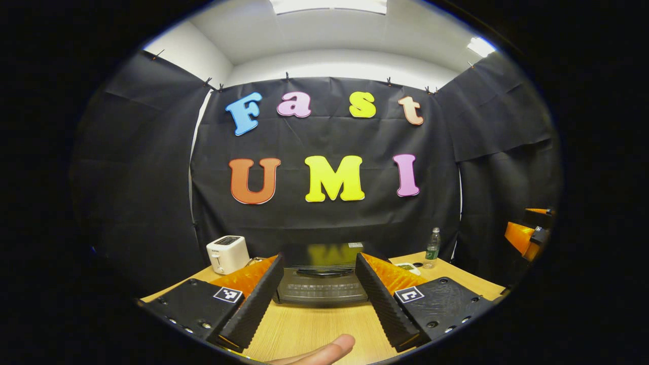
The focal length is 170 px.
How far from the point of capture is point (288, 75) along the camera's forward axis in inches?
36.71

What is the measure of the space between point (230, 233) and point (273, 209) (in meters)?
0.309

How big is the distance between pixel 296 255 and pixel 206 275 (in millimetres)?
434

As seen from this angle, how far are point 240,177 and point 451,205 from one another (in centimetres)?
128.9

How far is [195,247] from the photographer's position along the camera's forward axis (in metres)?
0.664

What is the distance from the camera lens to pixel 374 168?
2.845 feet

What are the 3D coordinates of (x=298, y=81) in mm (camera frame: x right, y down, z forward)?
(-166, -829, 899)

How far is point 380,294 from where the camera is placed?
7.2cm

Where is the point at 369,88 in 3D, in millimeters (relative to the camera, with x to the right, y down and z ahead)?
(333, -783, 914)

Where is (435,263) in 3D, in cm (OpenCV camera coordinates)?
(45.7, 35.7, 46.2)

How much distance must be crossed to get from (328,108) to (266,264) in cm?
100.0

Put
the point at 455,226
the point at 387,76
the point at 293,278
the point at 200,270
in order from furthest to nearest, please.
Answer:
the point at 387,76 > the point at 455,226 > the point at 200,270 > the point at 293,278

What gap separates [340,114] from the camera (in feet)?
2.954

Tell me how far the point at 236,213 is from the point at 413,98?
1476mm

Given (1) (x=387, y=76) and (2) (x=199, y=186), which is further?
(1) (x=387, y=76)

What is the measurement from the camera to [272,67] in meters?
0.954

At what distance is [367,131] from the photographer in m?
0.893

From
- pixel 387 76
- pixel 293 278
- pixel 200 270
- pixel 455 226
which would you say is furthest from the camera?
pixel 387 76

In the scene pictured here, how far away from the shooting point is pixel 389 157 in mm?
869

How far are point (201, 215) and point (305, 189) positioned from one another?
0.657 meters

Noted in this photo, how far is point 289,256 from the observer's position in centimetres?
41.2

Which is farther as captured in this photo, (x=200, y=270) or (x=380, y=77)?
(x=380, y=77)

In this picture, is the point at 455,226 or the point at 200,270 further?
the point at 455,226
